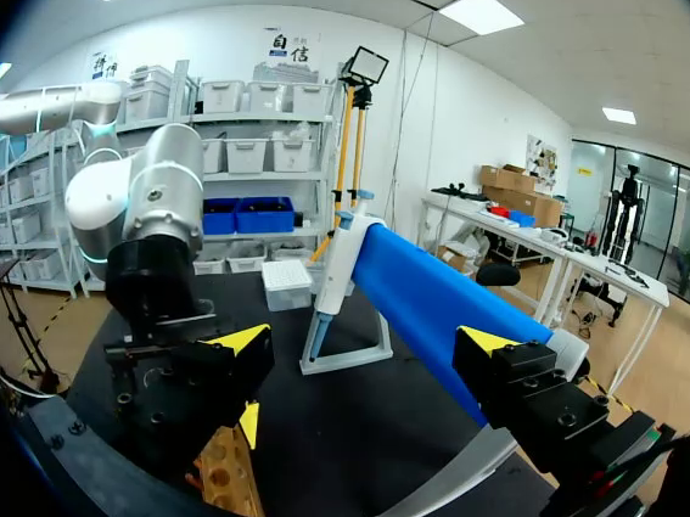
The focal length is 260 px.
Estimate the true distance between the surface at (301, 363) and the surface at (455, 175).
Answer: 2.99 m.
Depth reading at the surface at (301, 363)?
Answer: 0.41 m.
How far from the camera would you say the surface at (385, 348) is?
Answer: 0.43 m.
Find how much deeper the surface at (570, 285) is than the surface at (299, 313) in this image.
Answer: 1.64 m.
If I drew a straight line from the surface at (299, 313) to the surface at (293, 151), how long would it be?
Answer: 1.34 m.
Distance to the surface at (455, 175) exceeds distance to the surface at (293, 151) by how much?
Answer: 1.19 m.
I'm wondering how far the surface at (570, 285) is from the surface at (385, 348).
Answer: 3.18 m.
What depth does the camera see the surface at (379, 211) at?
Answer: 2.62 m.
